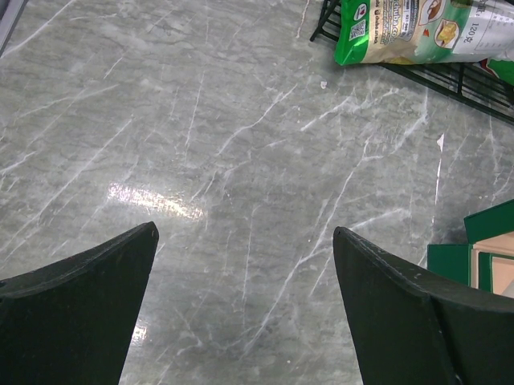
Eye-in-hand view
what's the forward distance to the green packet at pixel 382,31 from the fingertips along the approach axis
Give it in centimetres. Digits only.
25.4

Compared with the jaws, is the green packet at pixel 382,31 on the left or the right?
right

